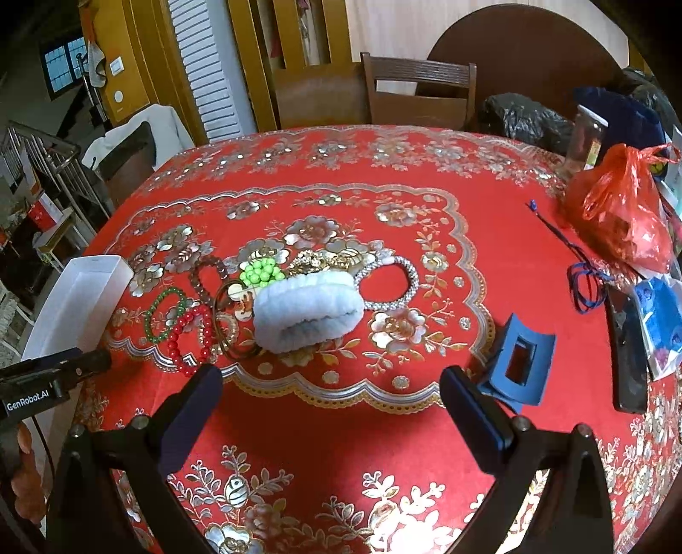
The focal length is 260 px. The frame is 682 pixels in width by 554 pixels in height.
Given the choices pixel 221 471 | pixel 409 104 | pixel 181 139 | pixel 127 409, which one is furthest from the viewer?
pixel 181 139

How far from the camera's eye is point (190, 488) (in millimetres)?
137

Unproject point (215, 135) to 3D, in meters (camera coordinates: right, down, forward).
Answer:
(-0.535, -0.728, 0.978)

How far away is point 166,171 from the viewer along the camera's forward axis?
0.507 meters

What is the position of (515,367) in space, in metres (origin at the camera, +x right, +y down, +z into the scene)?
(0.152, 0.062, 0.167)

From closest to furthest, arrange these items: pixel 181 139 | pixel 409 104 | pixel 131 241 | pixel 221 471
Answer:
pixel 221 471, pixel 131 241, pixel 409 104, pixel 181 139

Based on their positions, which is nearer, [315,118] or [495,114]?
[495,114]

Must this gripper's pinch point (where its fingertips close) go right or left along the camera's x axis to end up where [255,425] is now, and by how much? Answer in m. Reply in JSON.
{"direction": "left", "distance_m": 0.055}

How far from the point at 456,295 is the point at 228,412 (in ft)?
0.707

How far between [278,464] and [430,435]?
107 mm

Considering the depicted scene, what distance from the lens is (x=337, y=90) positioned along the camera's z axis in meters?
0.726

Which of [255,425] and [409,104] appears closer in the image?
[255,425]

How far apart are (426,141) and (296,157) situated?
0.251 meters

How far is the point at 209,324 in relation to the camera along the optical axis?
220 millimetres

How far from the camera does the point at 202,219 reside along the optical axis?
0.333 m

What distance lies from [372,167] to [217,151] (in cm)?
39.0

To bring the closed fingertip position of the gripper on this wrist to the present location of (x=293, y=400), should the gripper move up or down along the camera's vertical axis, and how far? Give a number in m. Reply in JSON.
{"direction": "down", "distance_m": 0.043}

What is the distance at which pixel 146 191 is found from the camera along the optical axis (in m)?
0.458

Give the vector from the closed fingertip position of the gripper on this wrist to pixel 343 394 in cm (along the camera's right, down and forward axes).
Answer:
(0.9, 3.8, 4.8)

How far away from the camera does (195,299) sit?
0.246 meters

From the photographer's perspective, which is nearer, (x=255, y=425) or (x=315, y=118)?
(x=255, y=425)

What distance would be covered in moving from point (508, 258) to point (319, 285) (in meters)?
0.208

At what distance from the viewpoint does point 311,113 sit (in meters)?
0.818

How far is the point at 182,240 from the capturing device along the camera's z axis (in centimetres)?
31.1

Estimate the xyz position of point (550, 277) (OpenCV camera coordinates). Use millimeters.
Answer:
(244, -15, 211)

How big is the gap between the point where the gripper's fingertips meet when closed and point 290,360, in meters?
0.078

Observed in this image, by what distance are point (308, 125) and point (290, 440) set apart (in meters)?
1.021
